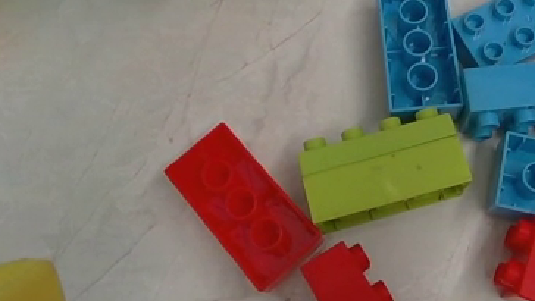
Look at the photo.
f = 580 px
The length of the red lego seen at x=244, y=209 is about 0.07 m.
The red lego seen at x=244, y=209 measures 0.03 m across.
